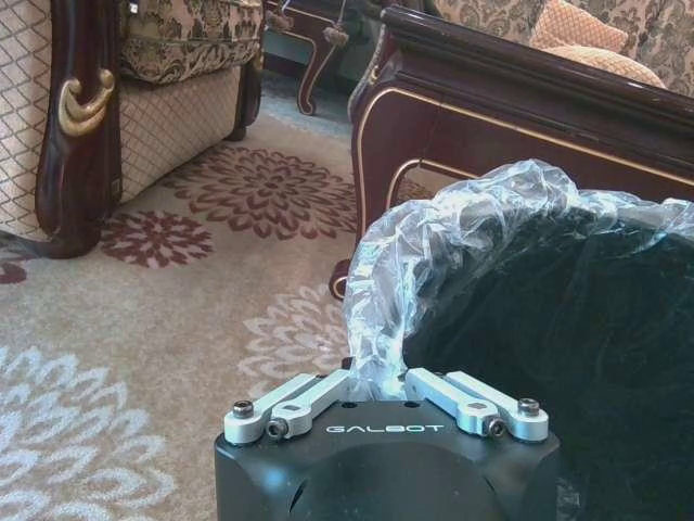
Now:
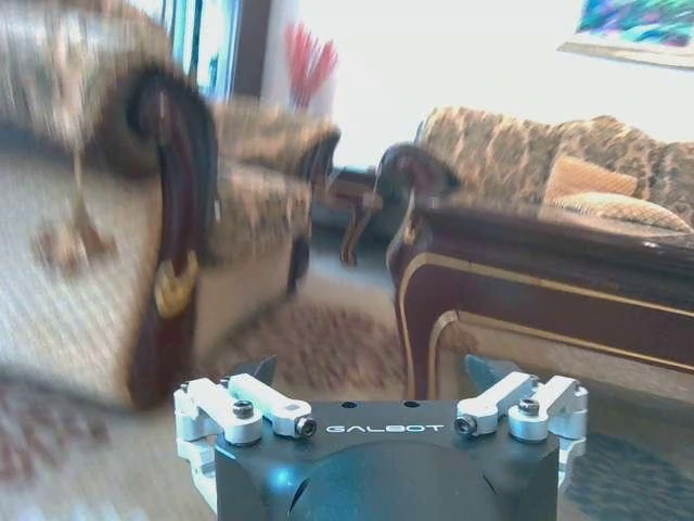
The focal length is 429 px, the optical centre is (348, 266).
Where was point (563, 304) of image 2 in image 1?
[535, 154]
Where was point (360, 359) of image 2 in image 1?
[313, 211]
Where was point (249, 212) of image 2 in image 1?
[179, 15]
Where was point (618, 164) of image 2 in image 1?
[613, 15]
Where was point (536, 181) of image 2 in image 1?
[521, 27]
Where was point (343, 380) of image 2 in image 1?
[294, 231]
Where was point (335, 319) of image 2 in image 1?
[288, 168]
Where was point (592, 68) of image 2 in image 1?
out of view
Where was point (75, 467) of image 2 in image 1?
out of view
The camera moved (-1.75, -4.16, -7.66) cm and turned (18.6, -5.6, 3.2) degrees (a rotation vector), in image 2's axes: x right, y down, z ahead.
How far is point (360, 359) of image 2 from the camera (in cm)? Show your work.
Same point in image 1: (313, 211)
Lens distortion: small
With the camera's turn undone = (313, 211) rotated by (-18.6, 5.6, -3.2) degrees = (356, 353)
Parallax in y = 353 − 359 = -6 px, too small to triangulate
Depth ≈ 122.9 cm
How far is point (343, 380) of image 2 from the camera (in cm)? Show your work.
Same point in image 1: (294, 231)
Lens distortion: small
With the camera's turn undone = (294, 231) rotated by (-18.6, 5.6, -3.2) degrees = (338, 374)
Parallax in y = 374 − 380 = -6 px, too small to triangulate
Depth ≈ 110.3 cm
